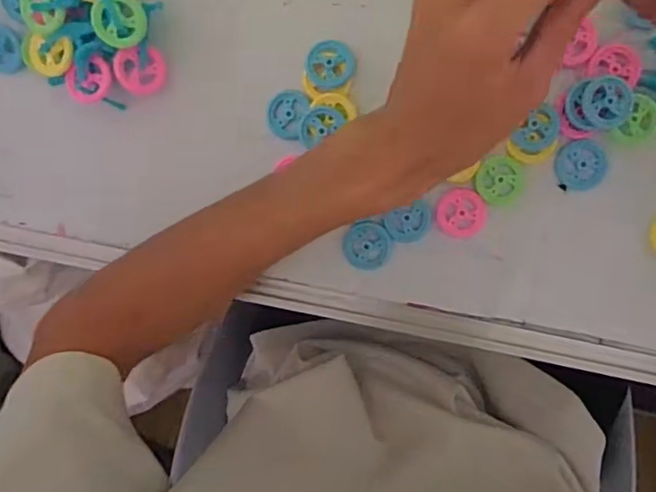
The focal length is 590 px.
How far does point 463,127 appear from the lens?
243mm

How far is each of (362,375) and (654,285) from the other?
22.7cm

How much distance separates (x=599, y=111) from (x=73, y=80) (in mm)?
313

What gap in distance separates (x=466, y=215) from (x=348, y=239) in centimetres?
7.6

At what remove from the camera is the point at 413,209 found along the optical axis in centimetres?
36.0

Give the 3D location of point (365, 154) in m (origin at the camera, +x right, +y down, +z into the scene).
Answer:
(0.018, -0.044, 0.282)

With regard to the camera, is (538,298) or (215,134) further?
(215,134)

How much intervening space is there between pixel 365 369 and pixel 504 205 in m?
0.190

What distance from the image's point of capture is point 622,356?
362 mm

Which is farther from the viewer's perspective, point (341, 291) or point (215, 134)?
point (215, 134)

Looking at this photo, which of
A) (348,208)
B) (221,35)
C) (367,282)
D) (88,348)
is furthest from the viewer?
(221,35)

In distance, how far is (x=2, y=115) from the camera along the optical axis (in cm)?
40.9

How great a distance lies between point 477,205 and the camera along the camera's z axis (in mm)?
355

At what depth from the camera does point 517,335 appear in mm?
373

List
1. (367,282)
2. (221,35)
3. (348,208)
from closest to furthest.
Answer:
1. (348,208)
2. (367,282)
3. (221,35)

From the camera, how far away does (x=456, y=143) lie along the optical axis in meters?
0.249

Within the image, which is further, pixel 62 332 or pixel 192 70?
pixel 192 70

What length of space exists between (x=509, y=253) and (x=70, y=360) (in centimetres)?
26.0

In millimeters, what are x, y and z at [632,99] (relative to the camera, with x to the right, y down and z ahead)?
(176, -84, 328)

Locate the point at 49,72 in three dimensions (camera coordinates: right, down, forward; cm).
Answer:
(-17.0, -10.7, 37.4)

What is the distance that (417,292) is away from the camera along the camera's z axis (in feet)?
1.220

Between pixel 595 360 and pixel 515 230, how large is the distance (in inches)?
3.95

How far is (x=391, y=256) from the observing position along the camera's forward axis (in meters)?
0.370
